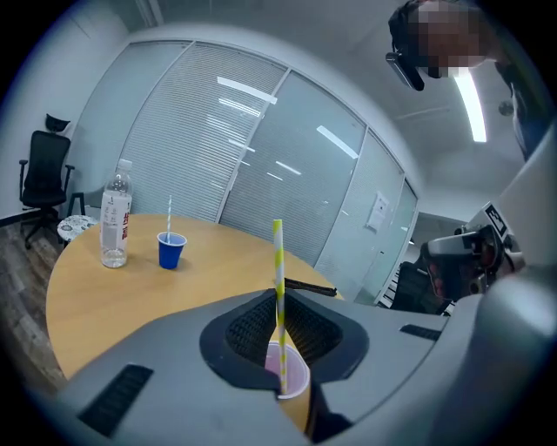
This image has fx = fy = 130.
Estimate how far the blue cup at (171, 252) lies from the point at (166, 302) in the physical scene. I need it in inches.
4.8 inches
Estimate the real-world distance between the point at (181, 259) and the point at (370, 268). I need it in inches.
88.7 inches
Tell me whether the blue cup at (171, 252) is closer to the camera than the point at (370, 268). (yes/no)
yes
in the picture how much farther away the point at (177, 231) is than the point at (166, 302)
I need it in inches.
12.3 inches
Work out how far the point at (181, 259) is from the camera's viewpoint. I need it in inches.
13.3 inches
